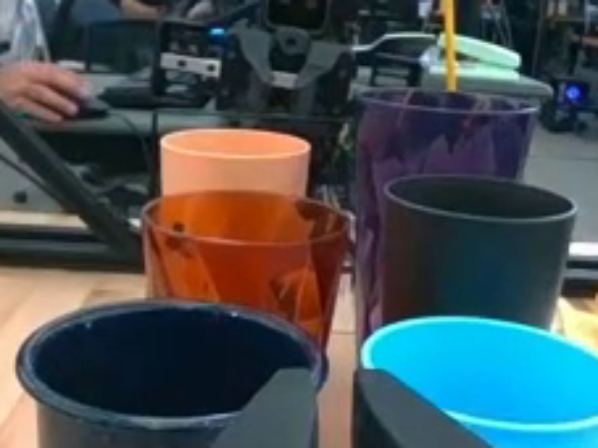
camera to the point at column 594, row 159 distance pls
632.2 cm

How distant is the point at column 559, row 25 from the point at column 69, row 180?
597.3 cm

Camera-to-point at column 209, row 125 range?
52.9 cm

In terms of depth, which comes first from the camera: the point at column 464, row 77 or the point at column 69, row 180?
The point at column 69, row 180

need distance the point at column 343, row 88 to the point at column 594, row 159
613.6 cm

